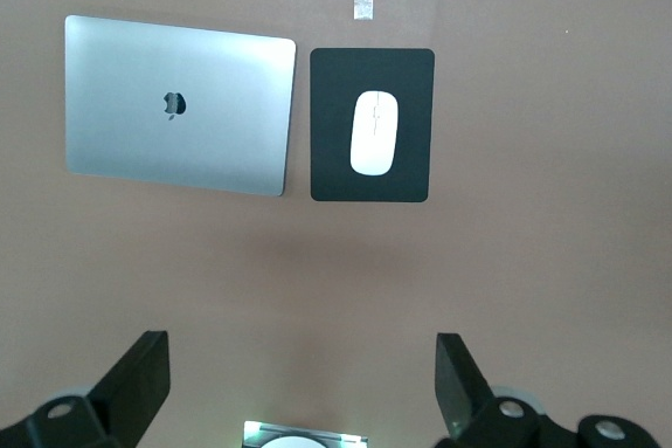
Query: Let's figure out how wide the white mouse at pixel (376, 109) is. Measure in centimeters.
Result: About 5.9 cm.
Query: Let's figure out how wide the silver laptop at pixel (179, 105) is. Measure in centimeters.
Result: About 21.0 cm.
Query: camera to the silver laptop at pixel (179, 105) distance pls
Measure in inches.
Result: 23.7 in, roughly.
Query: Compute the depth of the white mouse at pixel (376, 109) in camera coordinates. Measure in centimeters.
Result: That's 60.8 cm.
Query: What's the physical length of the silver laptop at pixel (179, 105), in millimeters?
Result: Estimated 303 mm.
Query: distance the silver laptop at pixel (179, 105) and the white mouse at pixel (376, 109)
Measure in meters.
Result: About 0.264 m, straight-line.
